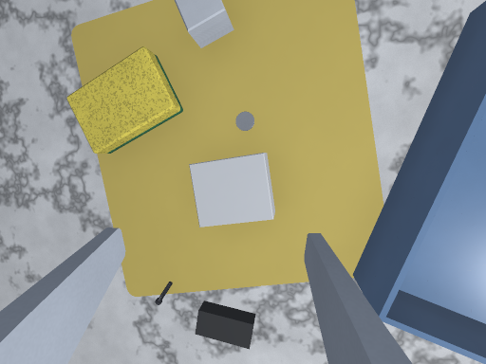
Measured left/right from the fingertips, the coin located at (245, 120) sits 0.9 cm right.
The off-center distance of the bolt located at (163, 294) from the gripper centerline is 8.4 cm left.
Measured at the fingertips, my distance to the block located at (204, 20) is 21.4 cm.
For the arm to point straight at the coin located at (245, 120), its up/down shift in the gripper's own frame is 0.5 cm up.
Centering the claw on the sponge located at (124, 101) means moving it 11.3 cm left and 2.4 cm up.
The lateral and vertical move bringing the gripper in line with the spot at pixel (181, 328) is 6.5 cm left and 22.8 cm down.
